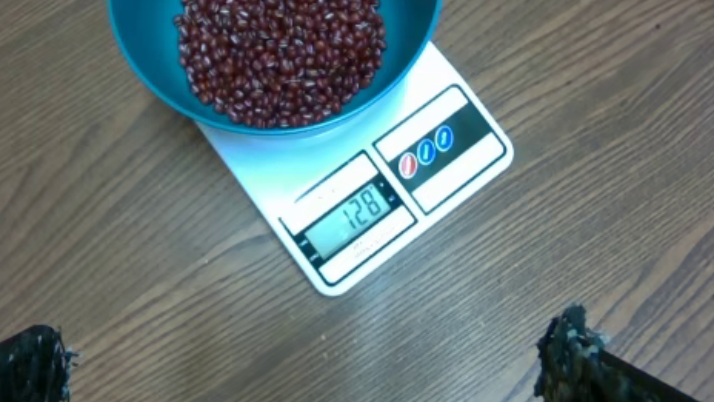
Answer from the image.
**Question:** Looking at this photo, what's the depth of point 388,162 (inches)?
**Answer:** 12.3

**Question:** Distance of point 100,159 from the lens (inches)?
**Answer:** 12.6

**Question:** Give the 3D distance separating point 100,159 and point 551,139. Answer in inches.
**Answer:** 11.9

**Question:** I'd like the distance from the camera to point 551,139. Answer in inches.
**Answer:** 13.5

**Question:** Estimate the camera's range to point 254,311. Answer in inches.
**Answer:** 12.3

**Question:** How far into the scene is point 13,76, counting from the camera (inches)?
**Answer:** 12.8

**Question:** What's the z-distance of point 554,117 from the camera (inches)?
**Answer:** 13.6

